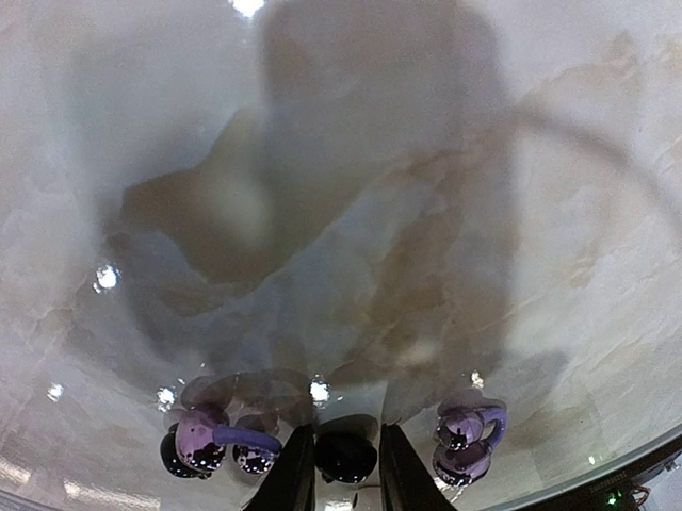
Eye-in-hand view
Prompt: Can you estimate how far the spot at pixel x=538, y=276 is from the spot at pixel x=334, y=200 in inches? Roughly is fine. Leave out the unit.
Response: 2

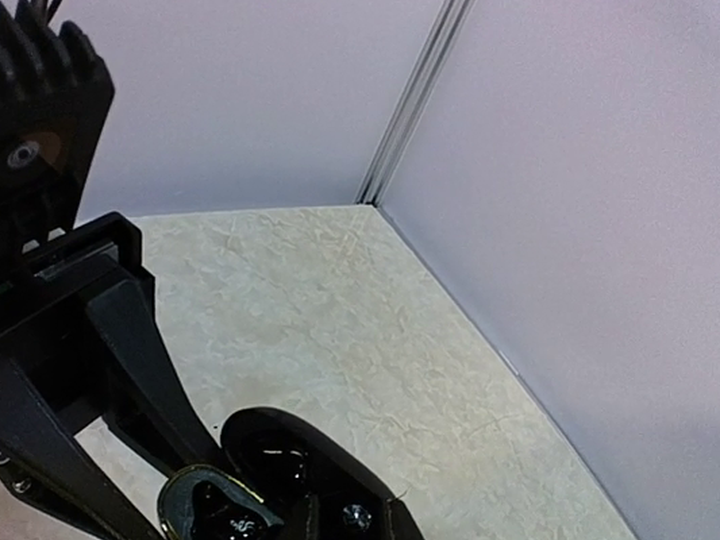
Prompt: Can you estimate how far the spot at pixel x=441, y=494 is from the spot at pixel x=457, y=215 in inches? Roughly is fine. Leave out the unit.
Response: 16

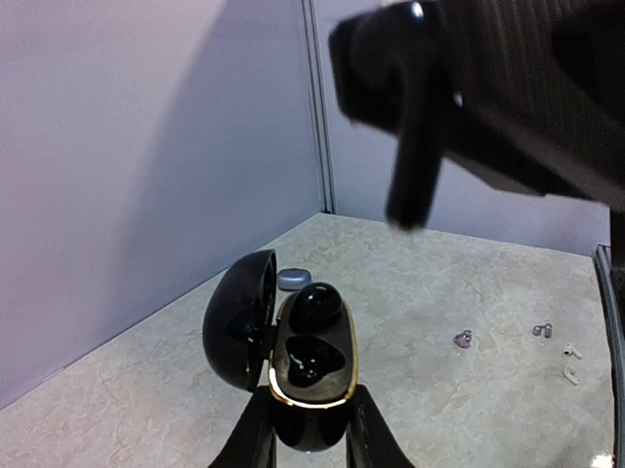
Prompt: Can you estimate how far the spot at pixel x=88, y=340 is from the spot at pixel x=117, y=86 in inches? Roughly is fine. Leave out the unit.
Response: 17

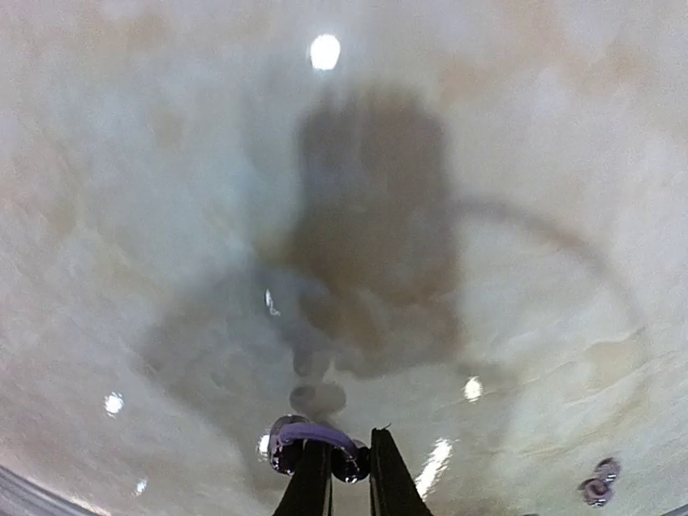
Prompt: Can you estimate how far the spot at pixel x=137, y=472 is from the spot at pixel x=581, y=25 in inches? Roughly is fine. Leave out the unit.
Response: 10

